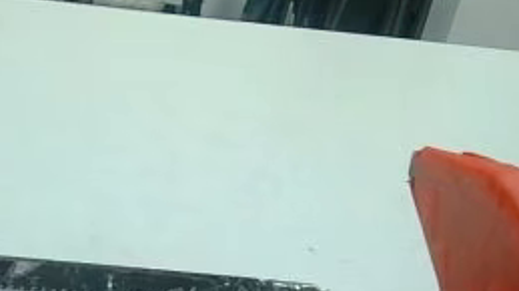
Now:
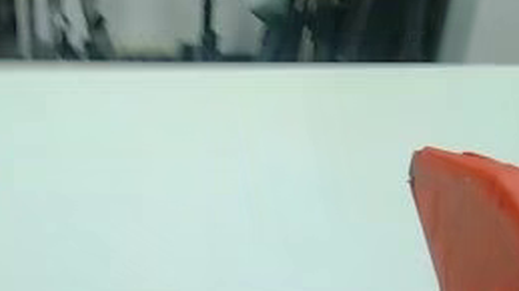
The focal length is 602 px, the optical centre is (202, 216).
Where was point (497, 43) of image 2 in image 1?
[478, 27]
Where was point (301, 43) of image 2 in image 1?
[284, 14]
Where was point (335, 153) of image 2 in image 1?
[304, 113]
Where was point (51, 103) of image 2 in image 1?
[21, 36]
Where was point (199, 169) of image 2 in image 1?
[166, 114]
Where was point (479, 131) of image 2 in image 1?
[447, 107]
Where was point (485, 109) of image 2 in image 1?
[456, 87]
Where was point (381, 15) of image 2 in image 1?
out of view
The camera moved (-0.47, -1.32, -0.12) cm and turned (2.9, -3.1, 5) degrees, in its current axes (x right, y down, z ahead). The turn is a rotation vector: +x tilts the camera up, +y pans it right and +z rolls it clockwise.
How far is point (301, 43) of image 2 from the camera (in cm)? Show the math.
Same point in image 1: (284, 14)
Lens distortion: small
Corrected for the turn = (284, 14) rotated by (-2.9, 3.1, -5) degrees = (299, 38)
Parallax in y = 38 - 43 = -5 px, too small to triangulate
Depth by eye: about 240.6 cm
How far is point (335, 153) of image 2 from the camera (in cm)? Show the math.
Same point in image 1: (304, 113)
Lens distortion: small
Corrected for the turn = (304, 113) rotated by (-2.9, 3.1, -5) degrees = (329, 133)
Parallax in y = 133 - 153 = -20 px
Pixels from centre = 133 - 216 = -83 px
Depth = (focal length * move down - pixels from centre * move ahead) / parallax = (602 * (-1.32) - (-83) * (-0.12)) / (-20) = (-794.64 - 9.96) / (-20) = -804.6 / (-20) = 40.2 cm
